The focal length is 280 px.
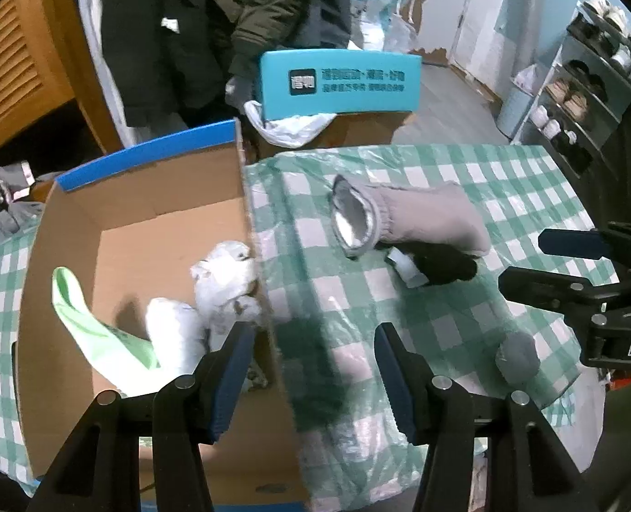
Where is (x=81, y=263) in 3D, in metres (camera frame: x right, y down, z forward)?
(-0.273, 0.009, 0.242)

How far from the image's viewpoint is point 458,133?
104.3 centimetres

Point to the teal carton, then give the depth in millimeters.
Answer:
(336,80), 455 millimeters

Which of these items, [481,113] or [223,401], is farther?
[481,113]

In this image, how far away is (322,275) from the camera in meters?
0.273

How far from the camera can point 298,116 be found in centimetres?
48.5

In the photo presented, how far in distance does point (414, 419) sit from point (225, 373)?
0.060 m

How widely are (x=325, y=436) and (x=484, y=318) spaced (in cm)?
21.7

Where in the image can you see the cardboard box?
[263, 313]

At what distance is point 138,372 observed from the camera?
17.5cm

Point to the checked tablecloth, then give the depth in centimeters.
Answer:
[519,185], 38.5 centimeters

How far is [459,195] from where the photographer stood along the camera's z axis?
33.0 cm

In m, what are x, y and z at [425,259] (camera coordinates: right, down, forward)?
(0.116, 0.004, 0.281)

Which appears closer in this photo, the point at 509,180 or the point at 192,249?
the point at 192,249

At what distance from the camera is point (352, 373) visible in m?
0.231

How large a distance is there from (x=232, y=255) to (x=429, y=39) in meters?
1.885

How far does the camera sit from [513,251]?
0.330m

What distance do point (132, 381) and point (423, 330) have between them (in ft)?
0.902

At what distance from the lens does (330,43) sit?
435 millimetres

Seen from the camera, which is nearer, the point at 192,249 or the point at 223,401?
the point at 223,401
